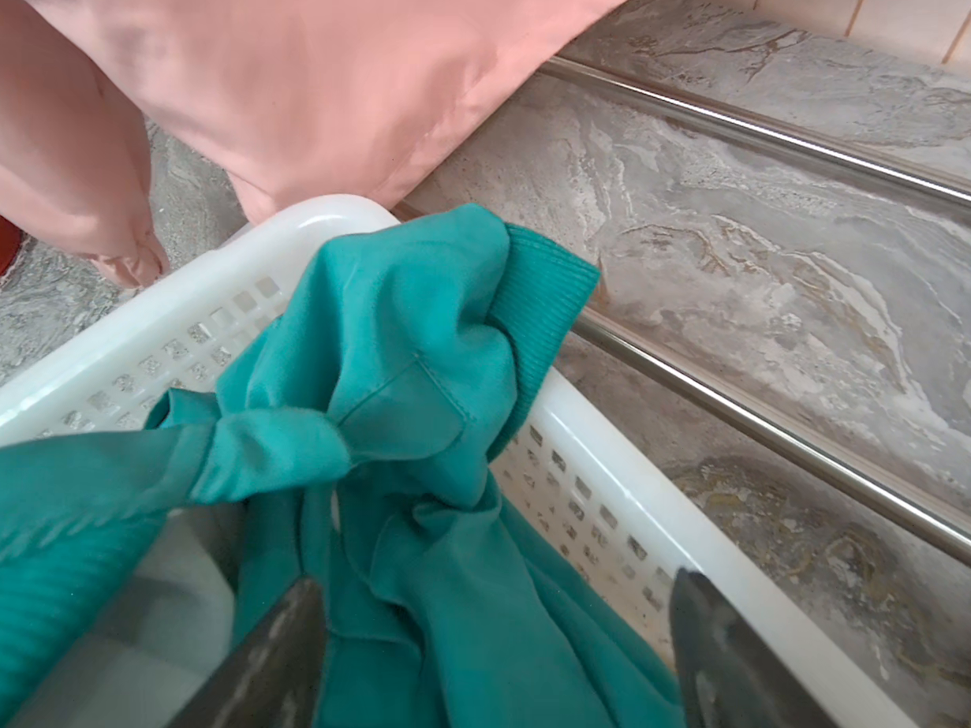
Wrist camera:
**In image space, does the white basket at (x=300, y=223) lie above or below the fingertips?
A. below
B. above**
B. above

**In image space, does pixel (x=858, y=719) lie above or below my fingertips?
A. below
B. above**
A. below

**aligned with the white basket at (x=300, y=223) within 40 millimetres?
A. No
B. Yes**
A. No

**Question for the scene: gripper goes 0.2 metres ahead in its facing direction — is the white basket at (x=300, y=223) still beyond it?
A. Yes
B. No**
B. No

